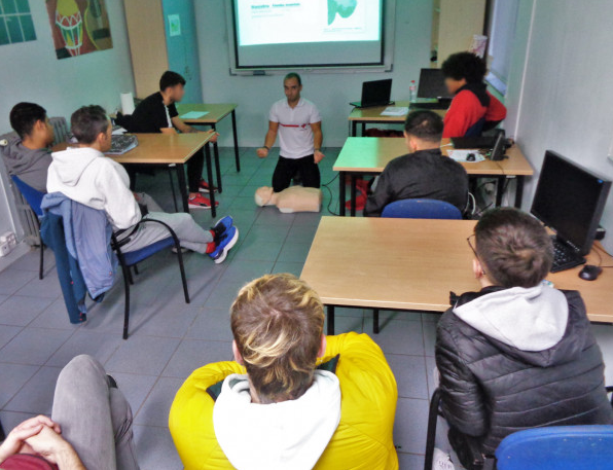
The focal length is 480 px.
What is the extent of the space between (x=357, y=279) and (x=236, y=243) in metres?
2.02

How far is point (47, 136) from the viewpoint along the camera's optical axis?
318 centimetres

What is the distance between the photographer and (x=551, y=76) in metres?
2.86

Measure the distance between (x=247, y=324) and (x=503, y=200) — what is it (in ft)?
10.5

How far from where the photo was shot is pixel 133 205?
8.75 feet

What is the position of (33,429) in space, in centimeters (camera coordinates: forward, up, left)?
(117, -47, 66)

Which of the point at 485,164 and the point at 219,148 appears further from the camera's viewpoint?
the point at 219,148

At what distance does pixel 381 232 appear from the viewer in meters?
2.26

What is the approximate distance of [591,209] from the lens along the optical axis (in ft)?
5.91

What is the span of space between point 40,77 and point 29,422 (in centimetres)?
343

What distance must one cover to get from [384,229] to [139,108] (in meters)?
2.96

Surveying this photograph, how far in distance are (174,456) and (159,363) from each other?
0.62 metres

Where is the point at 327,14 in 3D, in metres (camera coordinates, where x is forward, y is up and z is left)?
(5.68, 2.60, -0.25)

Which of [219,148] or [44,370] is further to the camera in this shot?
[219,148]

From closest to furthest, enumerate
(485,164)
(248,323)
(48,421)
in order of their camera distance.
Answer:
(248,323) < (48,421) < (485,164)

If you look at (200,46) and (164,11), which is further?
(200,46)

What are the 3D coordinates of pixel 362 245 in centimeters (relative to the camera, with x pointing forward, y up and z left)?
(215, -5, -25)

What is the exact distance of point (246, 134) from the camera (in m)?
6.51

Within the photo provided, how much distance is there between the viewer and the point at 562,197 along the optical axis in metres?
2.02

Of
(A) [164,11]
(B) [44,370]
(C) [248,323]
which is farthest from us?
(A) [164,11]

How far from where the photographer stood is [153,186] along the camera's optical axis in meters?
5.07

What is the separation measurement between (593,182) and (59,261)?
250 cm

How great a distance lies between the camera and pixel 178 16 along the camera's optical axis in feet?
18.0
